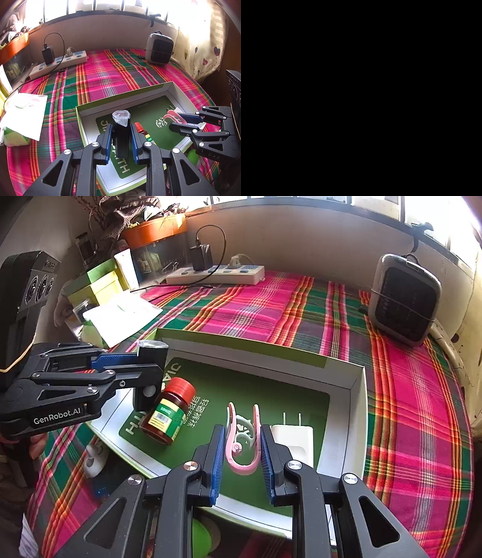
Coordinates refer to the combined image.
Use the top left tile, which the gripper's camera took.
Find the distance between the black flashlight at x=121, y=132 and the point at x=158, y=122. Roughly is fine.
=> Roughly 0.11 m
Estimate the distance that separates the point at x=162, y=142 and the point at x=178, y=74. Roughly is fine.
=> Roughly 0.33 m
Which of the two, the point at x=162, y=142 or the black flashlight at x=121, y=132, is further from the camera?
=> The point at x=162, y=142
Find out if the point at x=158, y=122 is farther than 0.1 m from the camera
=> Yes
In this image, which is closer: the point at x=178, y=74 or the point at x=65, y=88?
=> The point at x=65, y=88
The point at x=184, y=49 is how far from the camera? Roughly is fine.
=> Roughly 0.43 m
which of the point at x=87, y=39 and the point at x=177, y=103 does the camera see from farther away
=> The point at x=87, y=39
